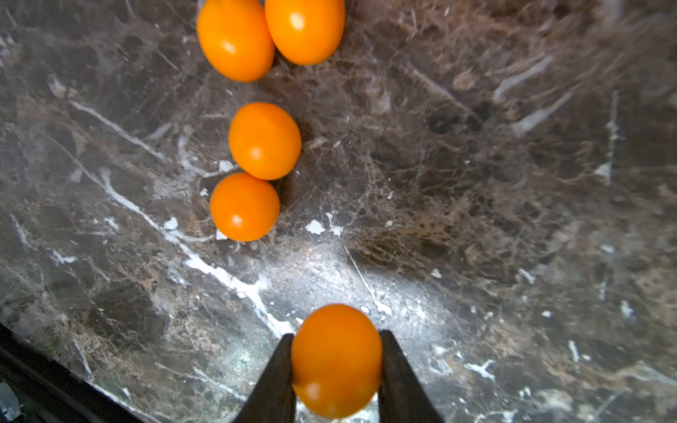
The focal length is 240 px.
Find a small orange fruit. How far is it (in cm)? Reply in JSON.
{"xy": [245, 200], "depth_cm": 11.1}
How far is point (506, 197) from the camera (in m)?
0.11
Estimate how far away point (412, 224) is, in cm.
12.0
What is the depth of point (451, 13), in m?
0.10
